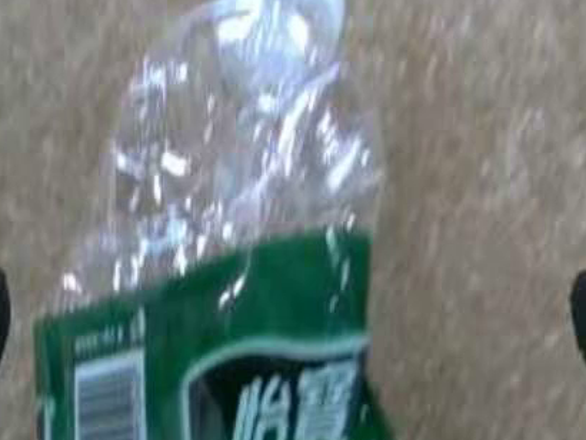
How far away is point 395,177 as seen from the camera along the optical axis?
0.195m

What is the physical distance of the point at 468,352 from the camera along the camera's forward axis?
0.580 feet

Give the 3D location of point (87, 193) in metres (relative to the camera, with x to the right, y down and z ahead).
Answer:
(-0.060, -0.006, 0.198)

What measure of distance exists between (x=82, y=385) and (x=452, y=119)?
11.8 centimetres

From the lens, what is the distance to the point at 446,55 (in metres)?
0.209

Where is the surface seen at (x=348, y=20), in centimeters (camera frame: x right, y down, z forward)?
(1.6, -4.5, 21.5)

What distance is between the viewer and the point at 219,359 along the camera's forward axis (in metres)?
0.122

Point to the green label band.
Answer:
(222, 430)

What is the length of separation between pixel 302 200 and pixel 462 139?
0.074m

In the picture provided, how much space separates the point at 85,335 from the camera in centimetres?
13.9

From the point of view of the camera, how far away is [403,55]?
0.210 metres

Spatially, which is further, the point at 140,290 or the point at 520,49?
the point at 520,49

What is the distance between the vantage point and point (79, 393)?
137mm

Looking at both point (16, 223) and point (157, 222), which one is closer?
point (157, 222)

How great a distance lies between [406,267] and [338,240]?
0.223ft

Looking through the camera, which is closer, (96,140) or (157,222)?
(157,222)

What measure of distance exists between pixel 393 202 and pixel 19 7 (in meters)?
0.130

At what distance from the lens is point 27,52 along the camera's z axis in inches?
8.58
